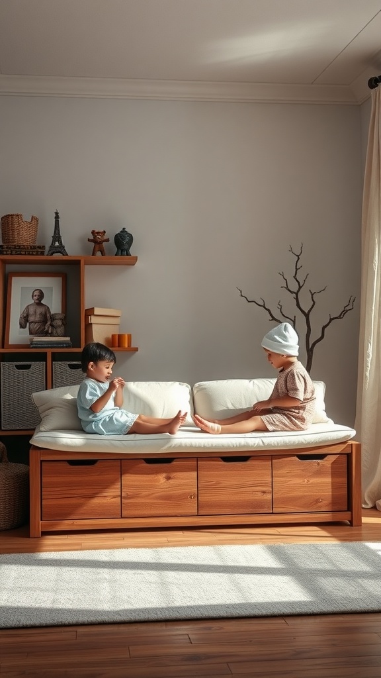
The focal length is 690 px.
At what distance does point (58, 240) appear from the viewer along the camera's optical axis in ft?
13.7

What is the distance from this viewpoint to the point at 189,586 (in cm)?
253

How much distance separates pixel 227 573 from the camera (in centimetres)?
268

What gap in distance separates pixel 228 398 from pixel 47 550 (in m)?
1.28

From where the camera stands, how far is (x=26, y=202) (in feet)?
14.3

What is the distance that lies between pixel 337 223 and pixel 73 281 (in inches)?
70.7

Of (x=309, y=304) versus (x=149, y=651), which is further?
(x=309, y=304)

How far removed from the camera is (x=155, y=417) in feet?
12.1

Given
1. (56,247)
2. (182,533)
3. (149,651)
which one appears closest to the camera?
(149,651)

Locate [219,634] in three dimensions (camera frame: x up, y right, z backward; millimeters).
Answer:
(-915, 91, -2135)

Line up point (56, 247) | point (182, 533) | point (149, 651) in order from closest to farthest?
point (149, 651) → point (182, 533) → point (56, 247)

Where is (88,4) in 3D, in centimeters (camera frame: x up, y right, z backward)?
(165, -50, -340)

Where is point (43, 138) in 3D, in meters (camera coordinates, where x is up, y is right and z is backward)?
(1.27, -0.93, -4.36)

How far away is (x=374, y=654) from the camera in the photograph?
1.99 metres

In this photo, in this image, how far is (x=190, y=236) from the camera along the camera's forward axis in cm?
448

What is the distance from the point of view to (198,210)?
448cm

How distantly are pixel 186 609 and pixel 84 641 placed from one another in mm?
376

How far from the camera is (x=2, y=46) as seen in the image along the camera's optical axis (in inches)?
151

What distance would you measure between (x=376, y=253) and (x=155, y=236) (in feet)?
4.58

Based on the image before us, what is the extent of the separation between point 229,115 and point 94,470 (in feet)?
8.26

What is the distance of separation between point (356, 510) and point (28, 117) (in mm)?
3051

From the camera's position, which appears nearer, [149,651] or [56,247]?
[149,651]

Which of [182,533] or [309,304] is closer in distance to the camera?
[182,533]
